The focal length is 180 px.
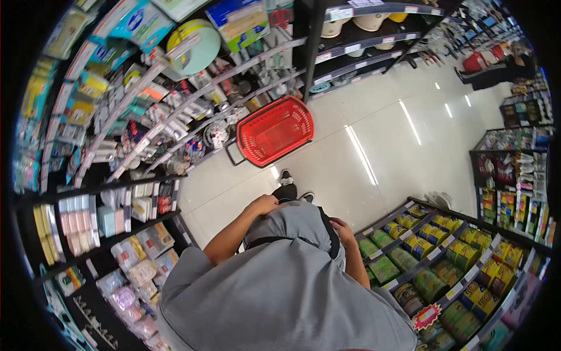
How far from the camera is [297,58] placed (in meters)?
0.717

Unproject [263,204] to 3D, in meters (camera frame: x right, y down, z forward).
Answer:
(-0.071, 0.088, 0.546)

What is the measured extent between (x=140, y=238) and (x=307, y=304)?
126.6 centimetres

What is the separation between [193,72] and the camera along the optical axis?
1.686 ft

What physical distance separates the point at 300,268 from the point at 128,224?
1.088m

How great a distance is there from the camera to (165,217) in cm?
125.6

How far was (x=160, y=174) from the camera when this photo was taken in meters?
1.068

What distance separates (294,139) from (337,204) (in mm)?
682

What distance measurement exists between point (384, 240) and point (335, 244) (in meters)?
0.837

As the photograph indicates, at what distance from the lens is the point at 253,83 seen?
3.828ft

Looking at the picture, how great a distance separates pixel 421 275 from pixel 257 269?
2.981 feet

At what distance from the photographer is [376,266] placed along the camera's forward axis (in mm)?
889

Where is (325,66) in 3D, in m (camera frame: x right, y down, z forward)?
(0.265, -0.757, 1.053)

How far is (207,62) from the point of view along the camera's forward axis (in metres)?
0.491

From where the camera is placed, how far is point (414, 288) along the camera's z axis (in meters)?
0.593

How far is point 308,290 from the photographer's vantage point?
21.7 cm

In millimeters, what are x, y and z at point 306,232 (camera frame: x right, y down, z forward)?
(52, 154, 475)
